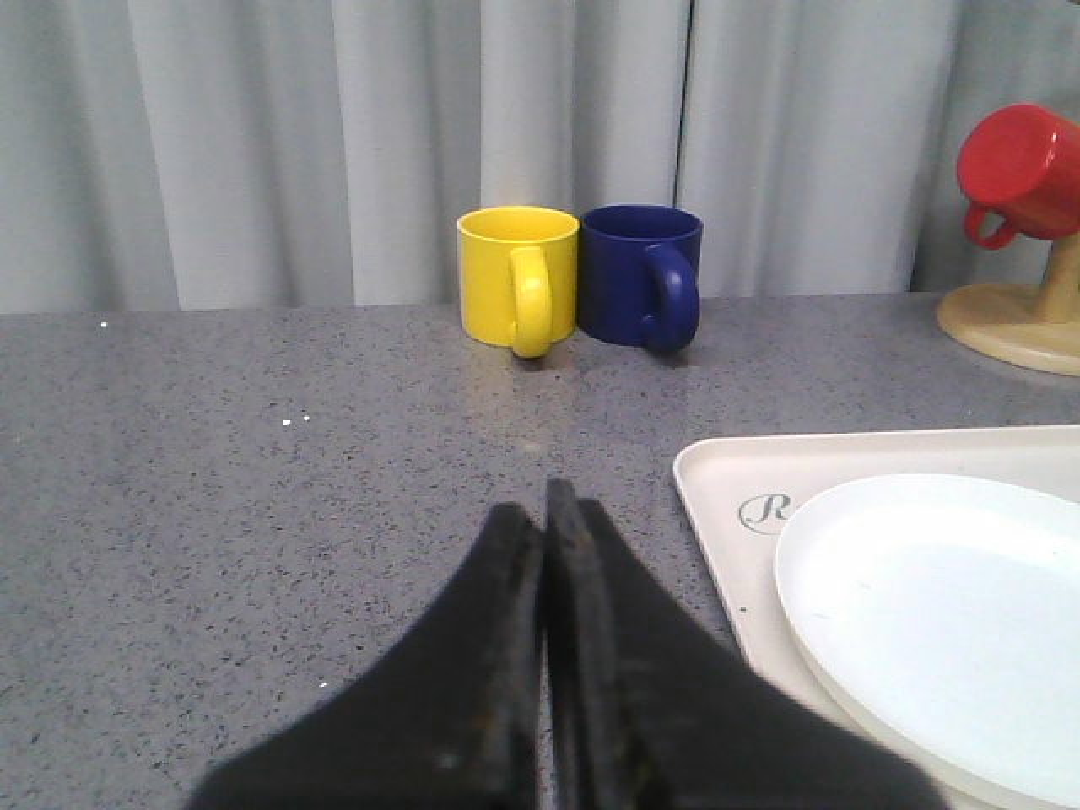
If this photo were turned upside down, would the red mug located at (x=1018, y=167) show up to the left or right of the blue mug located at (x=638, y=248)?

left

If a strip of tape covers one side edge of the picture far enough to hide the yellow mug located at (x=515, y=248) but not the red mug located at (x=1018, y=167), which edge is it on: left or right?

left

